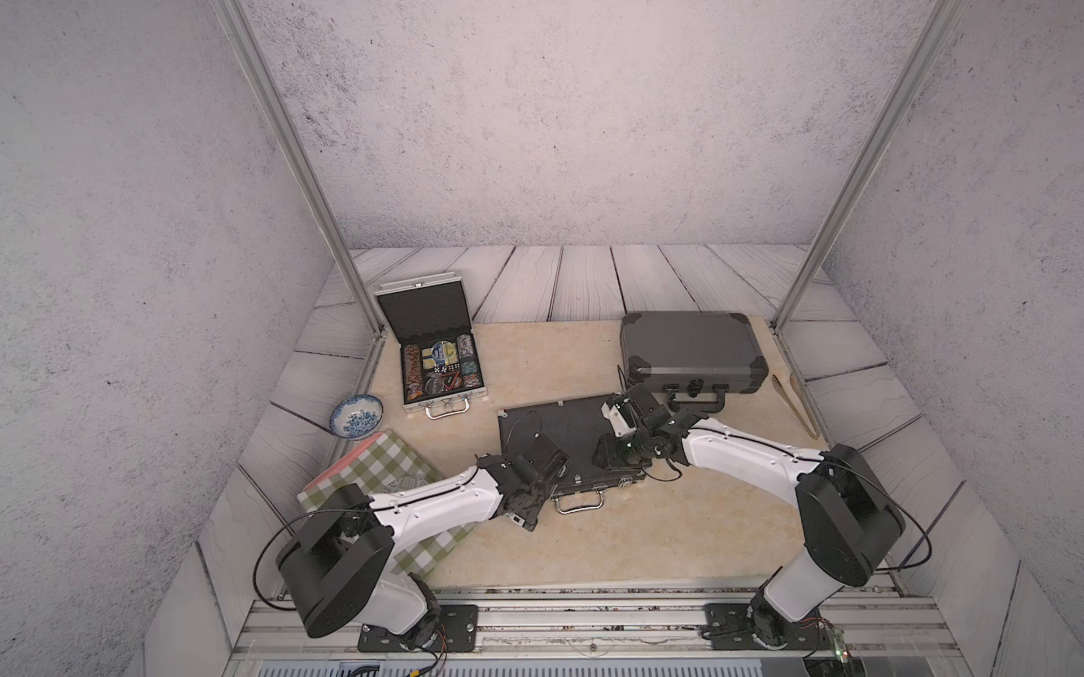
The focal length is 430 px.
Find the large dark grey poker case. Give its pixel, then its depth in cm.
(696, 358), 102.6 cm
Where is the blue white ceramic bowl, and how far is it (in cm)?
(357, 416), 101.8 cm
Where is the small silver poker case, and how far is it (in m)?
(441, 374), 1.101 m
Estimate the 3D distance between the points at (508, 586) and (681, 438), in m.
0.456
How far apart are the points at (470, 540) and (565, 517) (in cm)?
19.4
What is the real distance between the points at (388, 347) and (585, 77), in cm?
82.4
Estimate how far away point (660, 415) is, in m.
0.709
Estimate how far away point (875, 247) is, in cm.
90.0
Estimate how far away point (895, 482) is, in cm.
85.9
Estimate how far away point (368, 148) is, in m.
0.894
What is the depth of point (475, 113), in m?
0.848
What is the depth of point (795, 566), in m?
0.562
